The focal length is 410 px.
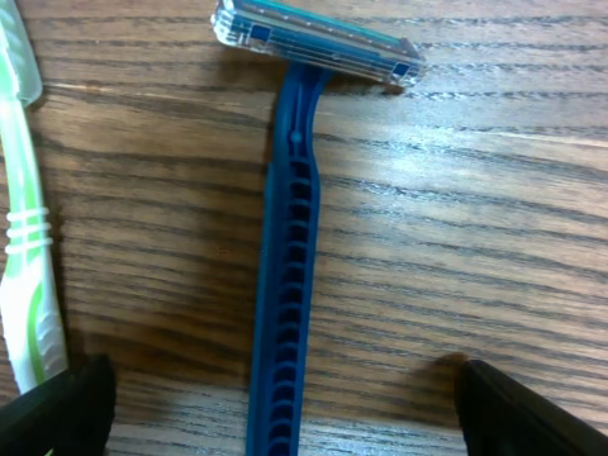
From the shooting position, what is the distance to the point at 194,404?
99 millimetres

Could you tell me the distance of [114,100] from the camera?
0.303ft

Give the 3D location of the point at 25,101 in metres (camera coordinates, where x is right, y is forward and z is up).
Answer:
(-0.060, 0.086, 0.027)

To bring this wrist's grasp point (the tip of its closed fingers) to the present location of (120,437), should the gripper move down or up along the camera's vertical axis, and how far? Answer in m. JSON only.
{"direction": "down", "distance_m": 0.018}

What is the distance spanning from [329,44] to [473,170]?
0.04 metres

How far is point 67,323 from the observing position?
0.10 metres

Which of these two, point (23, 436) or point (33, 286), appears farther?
point (33, 286)

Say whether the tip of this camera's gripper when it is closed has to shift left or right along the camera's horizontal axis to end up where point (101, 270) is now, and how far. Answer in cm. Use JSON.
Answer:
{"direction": "left", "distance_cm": 4.4}

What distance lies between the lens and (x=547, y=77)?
91 mm

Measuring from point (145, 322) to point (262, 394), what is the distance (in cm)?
3.3

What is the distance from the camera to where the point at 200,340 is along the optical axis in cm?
9.7

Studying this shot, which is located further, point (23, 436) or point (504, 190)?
point (504, 190)

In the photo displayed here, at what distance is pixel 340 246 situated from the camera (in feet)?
0.31

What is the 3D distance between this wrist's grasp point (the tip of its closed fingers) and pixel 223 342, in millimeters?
17

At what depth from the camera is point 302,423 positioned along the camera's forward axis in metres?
0.10

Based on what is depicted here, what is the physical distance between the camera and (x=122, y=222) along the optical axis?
9.5 centimetres

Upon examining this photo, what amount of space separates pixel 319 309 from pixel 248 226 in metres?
0.03

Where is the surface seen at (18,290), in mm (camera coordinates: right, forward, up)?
(-62, 86, -14)

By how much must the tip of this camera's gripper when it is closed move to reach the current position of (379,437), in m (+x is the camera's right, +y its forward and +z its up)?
(0.022, 0.004, -0.017)

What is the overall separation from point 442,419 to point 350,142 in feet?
0.23

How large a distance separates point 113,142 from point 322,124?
0.05 meters

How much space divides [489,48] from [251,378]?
9.1 cm

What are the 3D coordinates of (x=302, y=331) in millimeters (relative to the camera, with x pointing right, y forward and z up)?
(-1, 91, -23)

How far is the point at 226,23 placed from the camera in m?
0.07

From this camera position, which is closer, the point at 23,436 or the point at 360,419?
the point at 23,436
